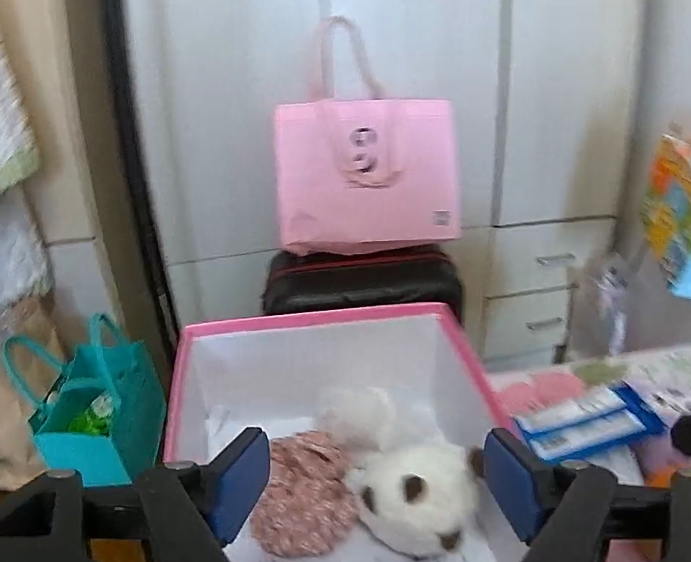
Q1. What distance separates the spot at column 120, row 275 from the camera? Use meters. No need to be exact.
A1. Somewhere near 1.21 m.

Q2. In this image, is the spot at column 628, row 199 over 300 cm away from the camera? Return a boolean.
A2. false

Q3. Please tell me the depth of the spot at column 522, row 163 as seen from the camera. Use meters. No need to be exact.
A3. Somewhere near 1.10 m.

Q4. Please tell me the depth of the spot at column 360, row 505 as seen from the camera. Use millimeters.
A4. 331 mm from the camera.

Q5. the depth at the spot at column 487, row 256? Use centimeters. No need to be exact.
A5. About 120 cm from the camera.

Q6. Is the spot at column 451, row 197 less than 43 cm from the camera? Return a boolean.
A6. false

